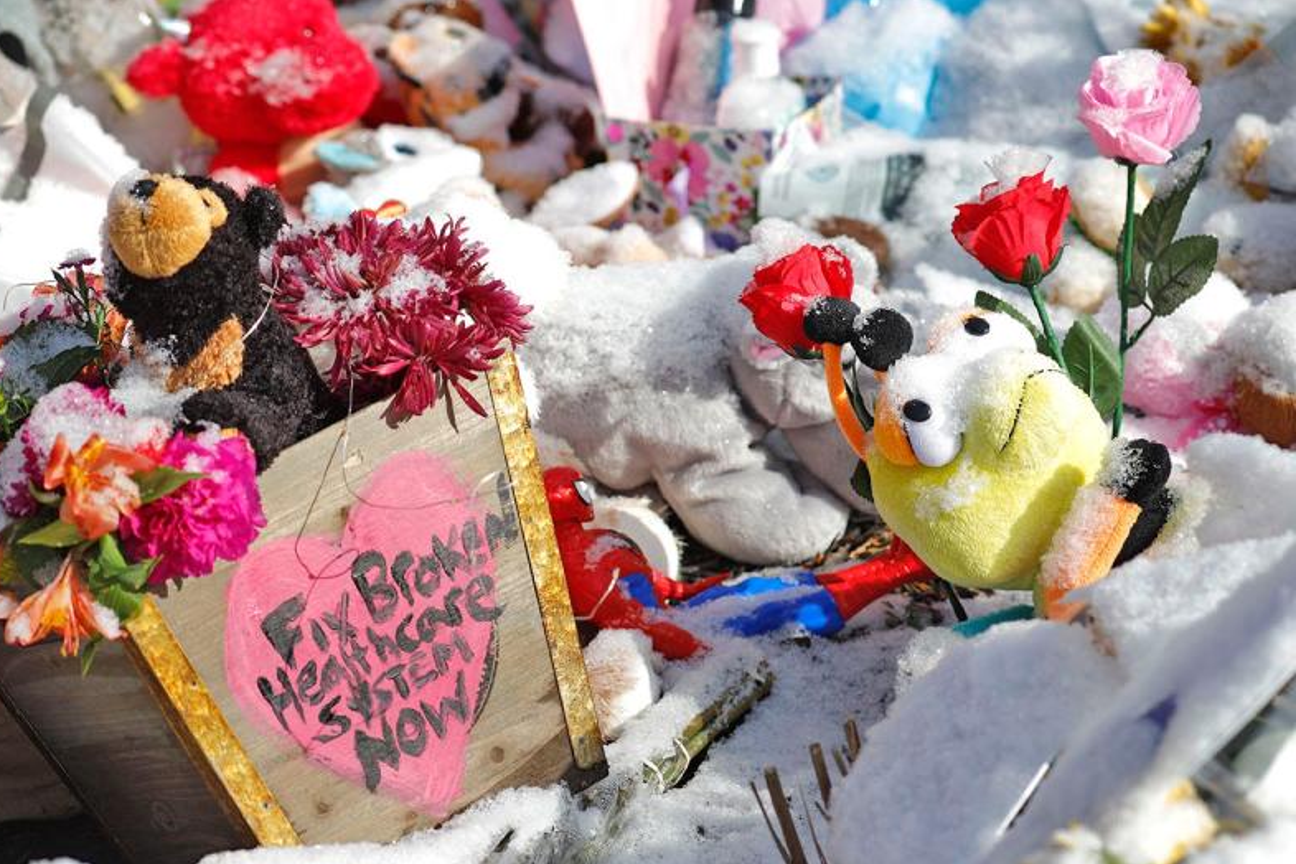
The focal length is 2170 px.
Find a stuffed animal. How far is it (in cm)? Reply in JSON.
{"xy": [676, 385], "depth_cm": 166.8}
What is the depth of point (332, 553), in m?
1.28
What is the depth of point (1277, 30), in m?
1.97
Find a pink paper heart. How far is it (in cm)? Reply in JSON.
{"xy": [376, 633], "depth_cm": 131.2}
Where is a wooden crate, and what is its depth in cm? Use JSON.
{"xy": [243, 749], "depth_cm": 127.6}
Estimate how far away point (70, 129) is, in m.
1.94
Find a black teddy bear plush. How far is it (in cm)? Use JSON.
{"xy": [213, 304], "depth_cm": 124.2}
